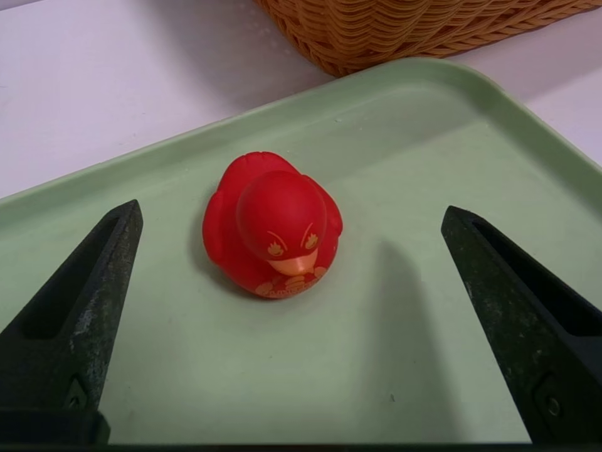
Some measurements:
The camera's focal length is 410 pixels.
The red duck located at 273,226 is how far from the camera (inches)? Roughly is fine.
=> 4
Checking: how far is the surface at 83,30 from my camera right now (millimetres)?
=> 228
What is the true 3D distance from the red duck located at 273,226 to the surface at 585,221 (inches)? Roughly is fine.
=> 5
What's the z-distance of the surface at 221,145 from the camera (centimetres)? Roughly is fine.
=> 17
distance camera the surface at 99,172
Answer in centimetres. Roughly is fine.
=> 15
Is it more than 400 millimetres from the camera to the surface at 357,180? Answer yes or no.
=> No.
